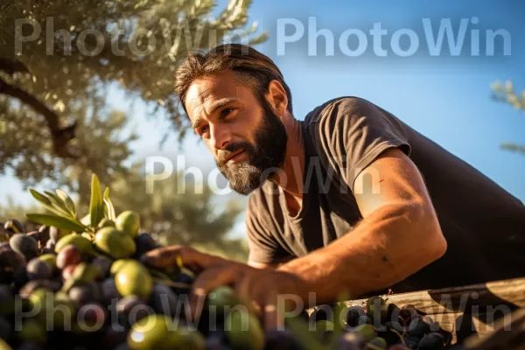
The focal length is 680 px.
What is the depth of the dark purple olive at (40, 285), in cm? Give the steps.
Opposite edges: (18, 292), (58, 282)
True span ≈ 2.4 cm
Apparent span = √((58 - 18)² + (292 - 282)²) = 41 px
Distance from the camera = focal length × true span / apparent span = 680 × 2.4 / 41 = 39.8 cm
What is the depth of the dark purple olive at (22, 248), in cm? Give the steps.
Opposite edges: (12, 235), (37, 255)
True span ≈ 2.2 cm
Apparent span = √((37 - 12)² + (255 - 235)²) = 32 px
Distance from the camera = focal length × true span / apparent span = 680 × 2.2 / 32 = 46.8 cm
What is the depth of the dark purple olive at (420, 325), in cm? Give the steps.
Opposite edges: (408, 327), (431, 327)
True span ≈ 1.7 cm
Apparent span = 431 - 408 = 23 px
Distance from the camera = focal length × true span / apparent span = 680 × 1.7 / 23 = 50.3 cm
